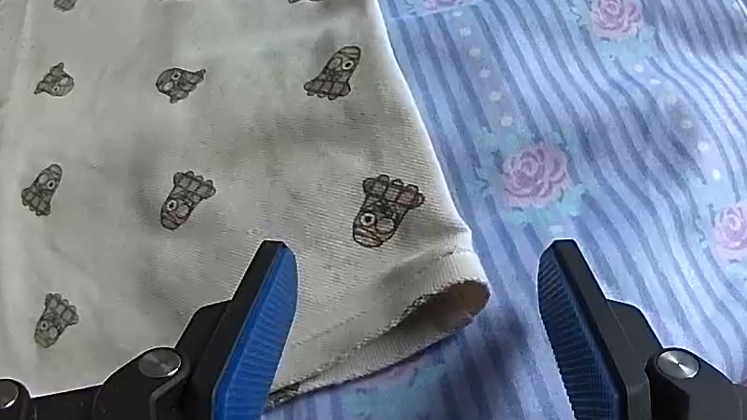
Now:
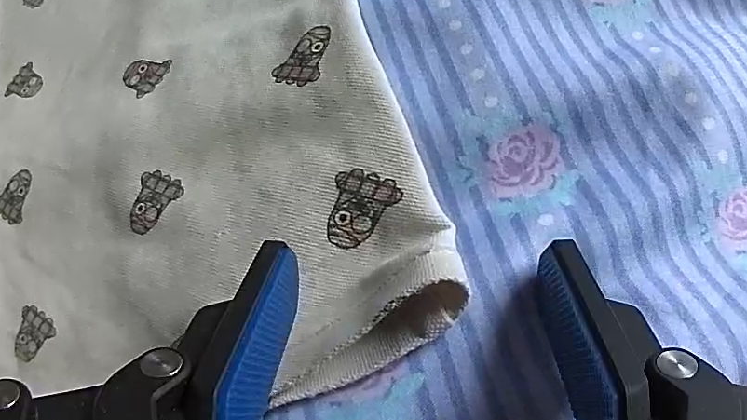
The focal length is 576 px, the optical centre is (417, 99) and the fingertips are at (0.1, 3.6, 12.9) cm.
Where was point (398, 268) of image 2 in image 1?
[421, 266]
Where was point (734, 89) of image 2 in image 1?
[725, 119]
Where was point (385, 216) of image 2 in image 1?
[406, 219]
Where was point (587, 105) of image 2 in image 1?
[592, 127]
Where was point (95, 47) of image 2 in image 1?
[128, 53]
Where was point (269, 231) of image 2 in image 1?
[299, 229]
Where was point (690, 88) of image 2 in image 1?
[686, 116]
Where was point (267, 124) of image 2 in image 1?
[299, 133]
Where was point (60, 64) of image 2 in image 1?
[92, 66]
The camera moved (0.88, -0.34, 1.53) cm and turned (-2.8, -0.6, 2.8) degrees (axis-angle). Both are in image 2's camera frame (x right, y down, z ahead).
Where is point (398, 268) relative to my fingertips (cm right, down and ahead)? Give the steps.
In image 1: (421, 266)
Lens distortion: small
With the camera's turn undone = (421, 266) rotated by (2.8, 0.6, -2.8) degrees = (434, 235)
Shift in x = 434 - 398 = 36 px
Pixels from centre = 434 - 417 = 17 px
Depth = (focal length × move right - pixels from centre × move ahead) / shift = (576 × 0.88 - 17 × 1.53) / 36 = (506.88 - 26.01) / 36 = 480.87 / 36 = 13.4 cm
Right of the camera ≈ -0.5 cm
Down from the camera ≈ 4.1 cm
From the fingertips = (right, down, depth) - fingertips = (-0.5, 4.1, 13.4) - (0.1, 3.6, 12.9) = (-0.6, 0.5, 0.5) cm
Would closing now pinch that exact spot? yes
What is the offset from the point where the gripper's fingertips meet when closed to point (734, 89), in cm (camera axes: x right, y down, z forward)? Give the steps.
In image 1: (725, 119)
Lens distortion: too large to triangulate
Estimated depth ≈ 14.8 cm
Right of the camera ≈ 9.1 cm
Down from the camera ≈ -0.3 cm
From the fingertips = (right, down, depth) - fingertips = (9.1, -0.3, 14.8) - (0.1, 3.6, 12.9) = (9.0, -3.9, 1.9) cm
Would closing now pinch that exact spot? no
